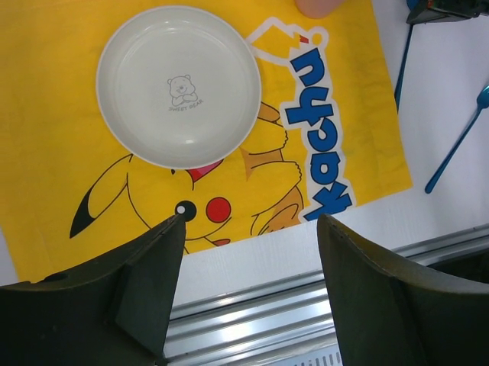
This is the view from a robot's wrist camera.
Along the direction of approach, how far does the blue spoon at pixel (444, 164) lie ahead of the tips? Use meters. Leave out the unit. 0.233
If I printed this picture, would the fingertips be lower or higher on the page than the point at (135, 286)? Higher
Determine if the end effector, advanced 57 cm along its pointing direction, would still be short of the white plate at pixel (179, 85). No
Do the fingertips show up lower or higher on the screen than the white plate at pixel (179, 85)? Lower
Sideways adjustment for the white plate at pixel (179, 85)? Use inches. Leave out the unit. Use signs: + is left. 3.7
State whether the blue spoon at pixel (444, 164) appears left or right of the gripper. right
